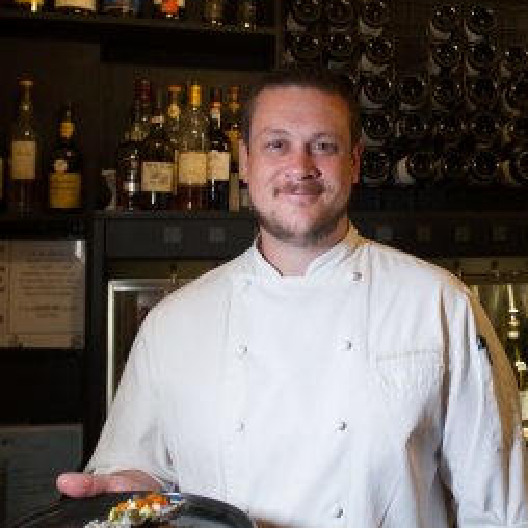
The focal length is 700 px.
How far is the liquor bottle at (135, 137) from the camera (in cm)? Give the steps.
Opposite edges: (142, 79), (122, 210)
Actual span ≈ 36.4 cm
Span in pixels = sqrt((142 - 122)^2 + (210 - 79)^2) = 133 px
Distance from the camera = focal length * actual span / span in pixels = 700 * 36.4 / 133 = 191.6 cm
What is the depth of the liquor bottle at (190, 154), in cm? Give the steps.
Opposite edges: (193, 83), (193, 209)
Actual span ≈ 33.9 cm
Span in pixels = 209 - 83 = 126 px
Distance from the camera = focal length * actual span / span in pixels = 700 * 33.9 / 126 = 188.3 cm
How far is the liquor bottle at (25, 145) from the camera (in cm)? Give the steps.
Opposite edges: (23, 78), (23, 213)
Actual span ≈ 36.3 cm
Span in pixels = 213 - 78 = 135 px
Distance from the camera = focal length * actual span / span in pixels = 700 * 36.3 / 135 = 188.2 cm
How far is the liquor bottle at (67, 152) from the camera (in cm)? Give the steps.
Opposite edges: (65, 106), (65, 211)
Actual span ≈ 28.2 cm
Span in pixels = 211 - 106 = 105 px
Distance from the camera = focal length * actual span / span in pixels = 700 * 28.2 / 105 = 188.0 cm
